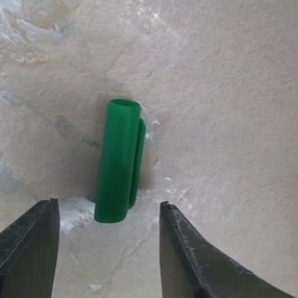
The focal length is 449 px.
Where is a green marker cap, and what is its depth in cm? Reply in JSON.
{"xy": [118, 159], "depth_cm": 14.9}
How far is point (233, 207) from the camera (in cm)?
17.1
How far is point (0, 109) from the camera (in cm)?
14.5
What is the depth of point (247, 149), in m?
0.16
